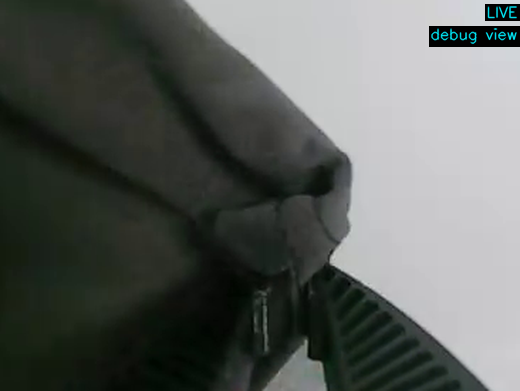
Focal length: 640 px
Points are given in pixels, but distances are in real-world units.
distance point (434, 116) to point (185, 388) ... 285 mm
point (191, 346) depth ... 104 mm
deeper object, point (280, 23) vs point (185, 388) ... point (280, 23)
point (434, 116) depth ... 349 mm
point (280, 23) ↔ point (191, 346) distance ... 288 mm
